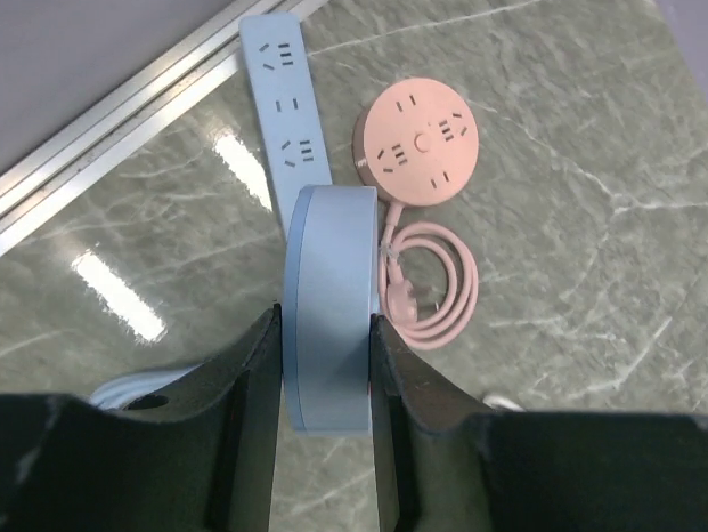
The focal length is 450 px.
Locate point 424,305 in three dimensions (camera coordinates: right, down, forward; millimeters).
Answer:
(64, 35, 403)

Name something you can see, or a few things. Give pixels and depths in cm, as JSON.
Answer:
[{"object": "light-blue power strip", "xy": [328, 266], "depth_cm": 13.4}]

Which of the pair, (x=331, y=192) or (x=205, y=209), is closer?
(x=331, y=192)

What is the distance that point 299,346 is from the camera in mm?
133

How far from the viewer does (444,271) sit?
1.330 feet

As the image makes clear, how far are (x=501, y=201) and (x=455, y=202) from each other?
0.047 meters

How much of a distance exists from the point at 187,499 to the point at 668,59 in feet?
1.892

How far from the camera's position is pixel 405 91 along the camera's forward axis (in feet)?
1.145

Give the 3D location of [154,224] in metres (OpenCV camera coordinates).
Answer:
(-0.150, -0.031, 0.333)

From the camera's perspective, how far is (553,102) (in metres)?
0.422

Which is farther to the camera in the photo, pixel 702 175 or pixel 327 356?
pixel 702 175

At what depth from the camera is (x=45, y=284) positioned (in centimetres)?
31.7

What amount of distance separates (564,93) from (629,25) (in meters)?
0.101

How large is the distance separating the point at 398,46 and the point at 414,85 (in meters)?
0.050

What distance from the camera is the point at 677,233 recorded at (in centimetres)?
48.0

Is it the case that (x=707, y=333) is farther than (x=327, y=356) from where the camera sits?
Yes

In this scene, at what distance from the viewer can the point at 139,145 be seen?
1.075 ft

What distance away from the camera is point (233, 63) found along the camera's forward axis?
34.1 cm
